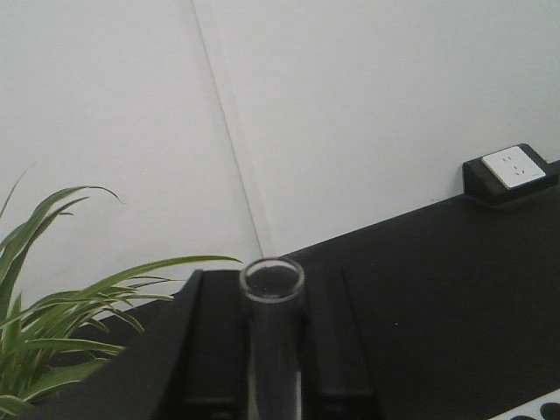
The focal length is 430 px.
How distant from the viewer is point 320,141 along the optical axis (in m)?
0.80

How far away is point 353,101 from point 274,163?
185mm

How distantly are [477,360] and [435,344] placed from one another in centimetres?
5.2

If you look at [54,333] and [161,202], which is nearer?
[54,333]

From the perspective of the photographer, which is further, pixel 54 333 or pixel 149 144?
pixel 149 144

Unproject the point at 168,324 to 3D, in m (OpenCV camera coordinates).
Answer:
(-0.021, 0.027, 0.089)

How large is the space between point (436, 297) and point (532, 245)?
0.20m

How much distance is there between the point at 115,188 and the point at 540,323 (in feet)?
2.12

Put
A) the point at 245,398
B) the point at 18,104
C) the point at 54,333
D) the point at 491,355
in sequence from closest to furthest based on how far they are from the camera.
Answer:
the point at 245,398 → the point at 54,333 → the point at 491,355 → the point at 18,104

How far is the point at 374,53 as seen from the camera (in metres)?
0.78

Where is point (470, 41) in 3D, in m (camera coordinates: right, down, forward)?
(0.373, -0.284, 0.817)

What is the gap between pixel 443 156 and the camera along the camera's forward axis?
2.877 ft

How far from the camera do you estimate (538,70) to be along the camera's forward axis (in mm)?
875

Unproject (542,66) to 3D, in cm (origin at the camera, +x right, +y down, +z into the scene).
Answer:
(54.3, -25.5, 87.4)

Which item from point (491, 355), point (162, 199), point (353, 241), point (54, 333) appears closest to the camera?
point (54, 333)

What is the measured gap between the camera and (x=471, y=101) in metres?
0.85

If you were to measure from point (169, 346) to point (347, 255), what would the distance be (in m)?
0.74

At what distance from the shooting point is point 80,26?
64.3cm

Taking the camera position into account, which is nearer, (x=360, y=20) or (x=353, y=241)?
(x=360, y=20)

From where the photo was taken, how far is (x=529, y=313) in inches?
22.34

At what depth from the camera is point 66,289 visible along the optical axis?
0.75m

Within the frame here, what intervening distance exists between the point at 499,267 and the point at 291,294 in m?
0.67

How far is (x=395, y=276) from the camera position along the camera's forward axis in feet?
2.31
